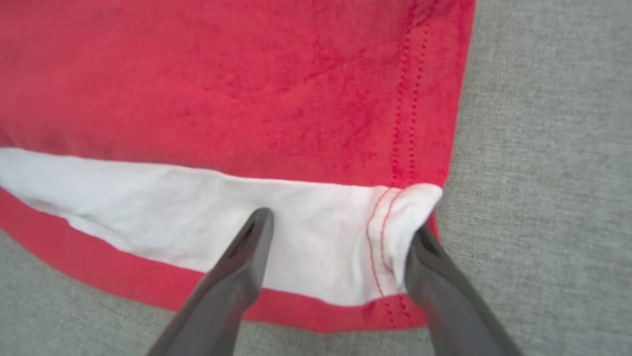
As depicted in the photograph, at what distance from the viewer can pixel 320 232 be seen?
0.105m

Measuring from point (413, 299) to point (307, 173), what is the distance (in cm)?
5.3

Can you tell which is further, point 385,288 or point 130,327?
point 130,327

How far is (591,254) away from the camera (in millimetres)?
86

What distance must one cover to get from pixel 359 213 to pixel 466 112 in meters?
0.054

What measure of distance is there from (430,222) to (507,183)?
28mm

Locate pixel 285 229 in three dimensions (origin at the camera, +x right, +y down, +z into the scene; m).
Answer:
(-0.011, 0.018, 0.109)

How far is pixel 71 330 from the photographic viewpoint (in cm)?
12.5

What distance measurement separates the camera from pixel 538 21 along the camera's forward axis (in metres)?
0.118

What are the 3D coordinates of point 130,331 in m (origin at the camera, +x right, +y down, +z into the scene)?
(-0.072, 0.060, 0.117)

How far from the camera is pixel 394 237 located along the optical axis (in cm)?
9.3

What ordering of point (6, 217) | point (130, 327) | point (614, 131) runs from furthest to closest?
point (6, 217) > point (130, 327) > point (614, 131)

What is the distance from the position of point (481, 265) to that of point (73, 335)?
0.160 m

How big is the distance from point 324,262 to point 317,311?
0.016 meters

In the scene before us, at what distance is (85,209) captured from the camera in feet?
0.410

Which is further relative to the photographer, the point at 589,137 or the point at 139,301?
the point at 139,301

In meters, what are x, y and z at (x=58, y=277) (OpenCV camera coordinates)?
(-0.115, 0.044, 0.134)

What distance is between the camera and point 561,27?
0.377ft

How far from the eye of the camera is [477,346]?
2.38 inches

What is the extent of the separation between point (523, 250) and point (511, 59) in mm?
71

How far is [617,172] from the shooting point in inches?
3.63

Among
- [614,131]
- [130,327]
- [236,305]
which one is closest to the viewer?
[236,305]

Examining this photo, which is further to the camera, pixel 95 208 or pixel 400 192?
pixel 95 208
